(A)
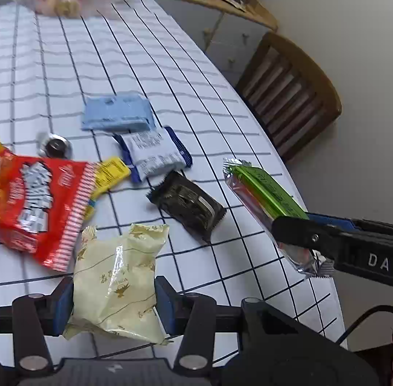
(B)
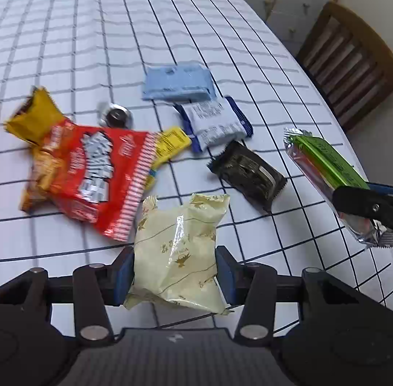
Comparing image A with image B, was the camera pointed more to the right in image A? yes
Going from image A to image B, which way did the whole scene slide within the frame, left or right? right
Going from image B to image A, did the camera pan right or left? right
